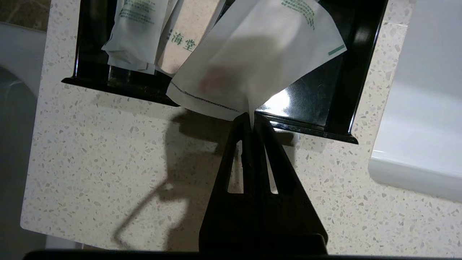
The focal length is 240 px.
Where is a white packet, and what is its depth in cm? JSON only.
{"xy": [130, 46], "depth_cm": 16.4}
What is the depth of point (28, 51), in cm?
46.2
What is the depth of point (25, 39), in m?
0.46
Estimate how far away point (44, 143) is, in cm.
22.8
